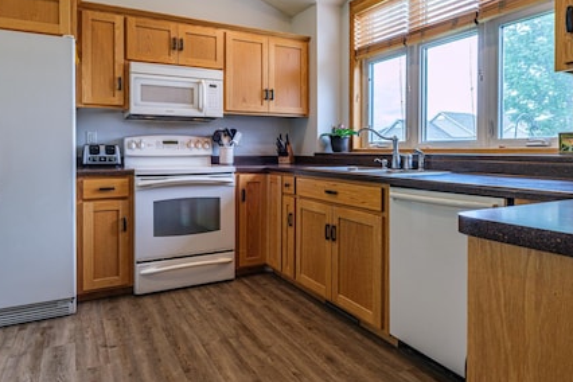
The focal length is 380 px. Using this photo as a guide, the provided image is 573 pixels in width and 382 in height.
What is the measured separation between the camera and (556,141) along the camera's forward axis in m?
2.11

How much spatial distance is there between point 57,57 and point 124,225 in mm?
1175

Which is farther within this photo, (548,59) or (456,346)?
(548,59)

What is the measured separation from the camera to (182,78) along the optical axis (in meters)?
2.91

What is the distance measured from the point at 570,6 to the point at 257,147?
2.62 metres

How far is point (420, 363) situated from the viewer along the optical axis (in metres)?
1.93

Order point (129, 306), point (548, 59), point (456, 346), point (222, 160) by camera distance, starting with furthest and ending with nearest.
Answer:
point (222, 160) → point (129, 306) → point (548, 59) → point (456, 346)

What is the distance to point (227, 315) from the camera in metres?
2.39

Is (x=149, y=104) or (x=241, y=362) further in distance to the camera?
(x=149, y=104)

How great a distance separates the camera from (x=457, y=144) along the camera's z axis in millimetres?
2605

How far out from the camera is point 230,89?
3.17 m

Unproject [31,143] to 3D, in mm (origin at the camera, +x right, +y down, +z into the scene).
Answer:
(-1514, -284, 2130)

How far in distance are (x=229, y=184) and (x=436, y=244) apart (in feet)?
5.44

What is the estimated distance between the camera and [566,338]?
694mm

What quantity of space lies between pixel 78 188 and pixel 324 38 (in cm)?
241

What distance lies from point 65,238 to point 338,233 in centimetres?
167

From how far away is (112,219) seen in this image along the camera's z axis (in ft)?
8.45

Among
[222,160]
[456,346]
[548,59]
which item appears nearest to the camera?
[456,346]

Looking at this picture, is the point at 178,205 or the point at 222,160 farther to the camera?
the point at 222,160

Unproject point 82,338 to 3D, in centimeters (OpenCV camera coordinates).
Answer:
(-111, 79, 206)

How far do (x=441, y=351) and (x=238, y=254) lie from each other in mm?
1687

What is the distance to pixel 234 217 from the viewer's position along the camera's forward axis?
119 inches

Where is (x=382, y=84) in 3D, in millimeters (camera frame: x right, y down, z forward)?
(803, -913, 3197)
